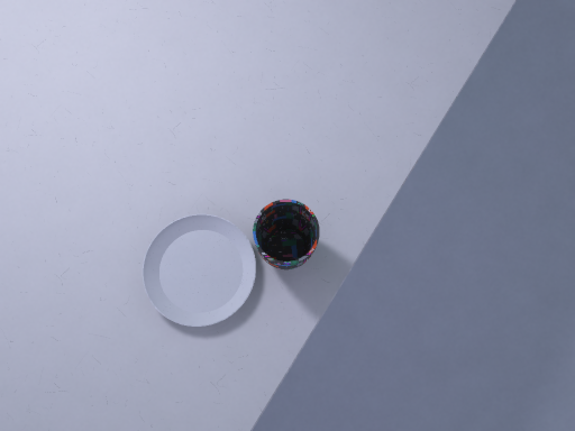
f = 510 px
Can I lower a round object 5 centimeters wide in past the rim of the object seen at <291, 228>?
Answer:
yes
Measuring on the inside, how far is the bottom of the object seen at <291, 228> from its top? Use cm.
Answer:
~10 centimeters
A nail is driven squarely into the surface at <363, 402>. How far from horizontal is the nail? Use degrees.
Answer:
~90°
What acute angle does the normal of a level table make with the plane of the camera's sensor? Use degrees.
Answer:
~75°
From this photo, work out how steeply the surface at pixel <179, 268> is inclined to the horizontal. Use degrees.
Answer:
~0°
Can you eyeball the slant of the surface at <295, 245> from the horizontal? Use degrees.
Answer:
~1°
